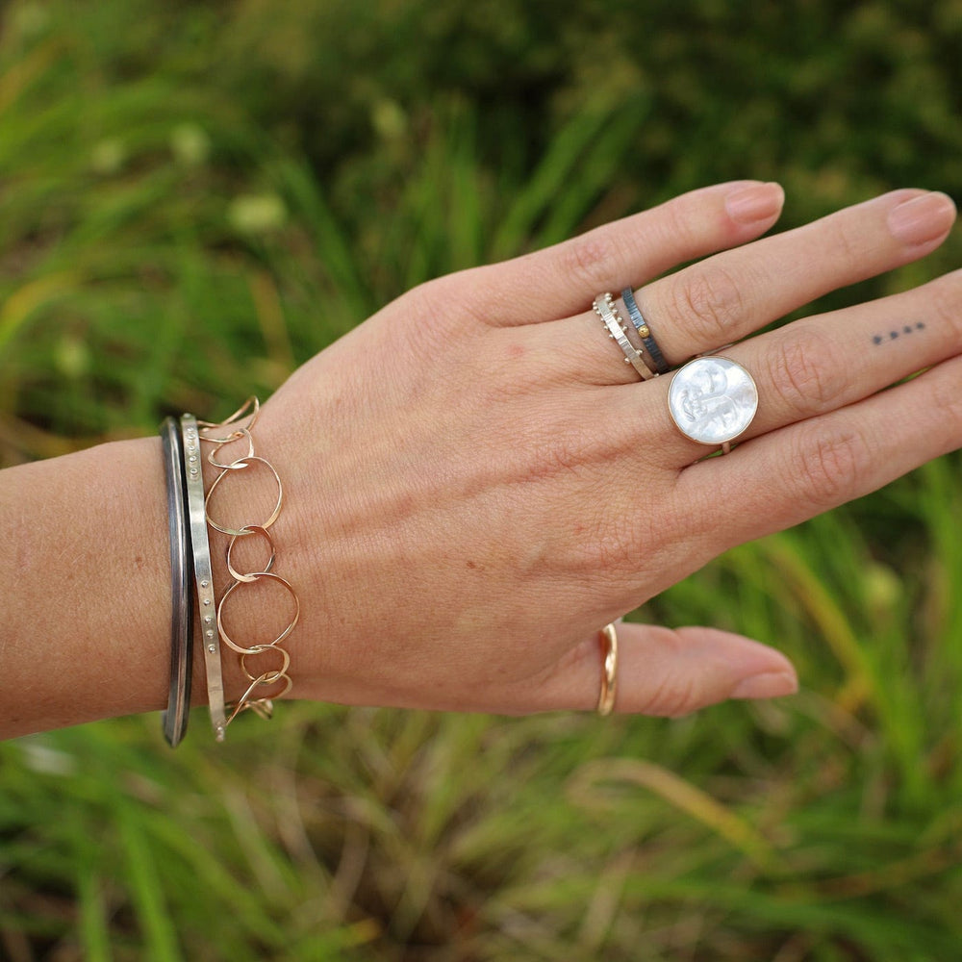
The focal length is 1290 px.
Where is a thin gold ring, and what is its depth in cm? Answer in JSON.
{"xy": [608, 669], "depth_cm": 27.2}
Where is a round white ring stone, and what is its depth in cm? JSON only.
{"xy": [712, 399], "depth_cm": 25.6}
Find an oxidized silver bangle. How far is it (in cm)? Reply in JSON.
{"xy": [178, 588], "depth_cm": 24.3}
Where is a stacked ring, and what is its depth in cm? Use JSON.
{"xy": [620, 335], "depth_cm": 26.5}
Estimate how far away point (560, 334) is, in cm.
26.8
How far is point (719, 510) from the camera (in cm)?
25.7
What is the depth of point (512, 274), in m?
0.277
